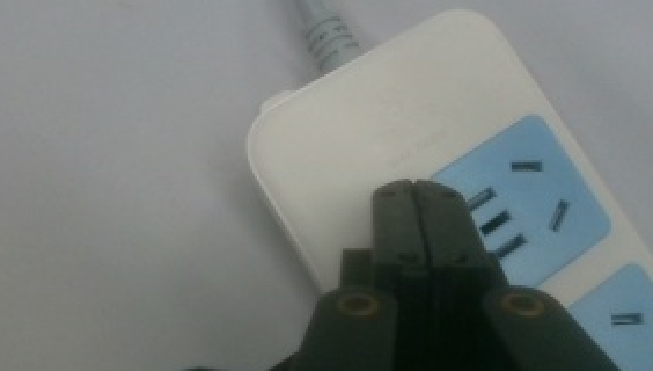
Q: depth of the white power strip seen at (376, 121)
Answer in a sentence.
A: From where the picture was taken, the white power strip seen at (376, 121) is about 11.6 cm away.
Q: Depth to point (318, 54), please. Answer in a sentence.
A: The range from the camera to point (318, 54) is 13.1 cm.
Q: Which is nearer to us in this shot, point (464, 260) or point (248, 195)? Answer in a sentence.
A: Looking at point (464, 260) and point (248, 195), what sits nearer the lens is point (464, 260).
Q: Depth reading at point (364, 126)? Answer in a sentence.
A: Point (364, 126) appears at a camera distance of 11.6 cm.
Q: How far is it from point (116, 362) over to the white power strip seen at (376, 121)? Answer in a sentence.
A: The distance from point (116, 362) to the white power strip seen at (376, 121) is 8.9 cm.
Q: need distance point (316, 260) to point (318, 54)
Answer in a sentence.
A: The actual distance between point (316, 260) and point (318, 54) is close to 5.4 cm.
Q: How far does point (116, 362) lie from the point of view of this shot? Answer in a sentence.
A: The image puts point (116, 362) at a depth of 13.2 cm.
Q: How far is point (248, 195) from point (364, 126)? Answer in a sentence.
A: The distance separating point (248, 195) and point (364, 126) is roughly 4.2 cm.
